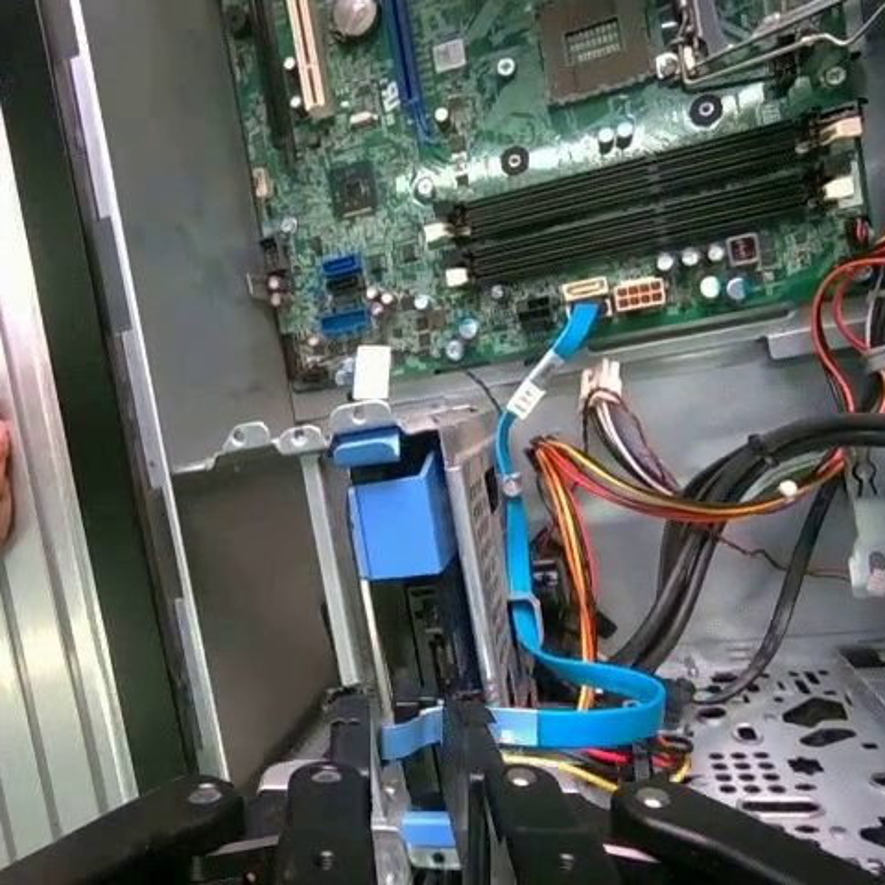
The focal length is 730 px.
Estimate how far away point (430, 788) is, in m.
0.20
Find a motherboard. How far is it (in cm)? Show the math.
Position in the image: (472, 166)
Opposite edges: (255, 196), (859, 135)
Size in the image = sqrt((859 - 255)**2 + (196 - 135)**2) = 607 px
Actual size ~ 24.1 cm
Depth = focal length * actual size / size in the image = 730 * 24.1 / 607 = 29.0 cm
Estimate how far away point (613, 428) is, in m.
0.30
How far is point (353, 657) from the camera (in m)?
0.21
